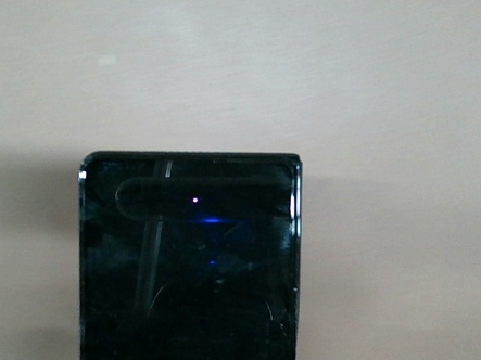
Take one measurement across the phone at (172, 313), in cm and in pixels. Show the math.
Real size ≈ 6.8 cm
Endpoints: (80, 313), (296, 313)
Apparent size = 296 - 80 = 216 px
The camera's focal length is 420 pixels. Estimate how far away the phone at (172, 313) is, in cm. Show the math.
Depth = focal length × real size / apparent size = 420 × 6.8 / 216 = 13.2 cm
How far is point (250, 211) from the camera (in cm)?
13.0
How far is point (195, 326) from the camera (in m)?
0.13
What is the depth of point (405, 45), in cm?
18.4
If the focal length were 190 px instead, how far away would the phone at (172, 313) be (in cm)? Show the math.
Depth = focal length × real size / apparent size = 190 × 6.8 / 216 = 6.0 cm
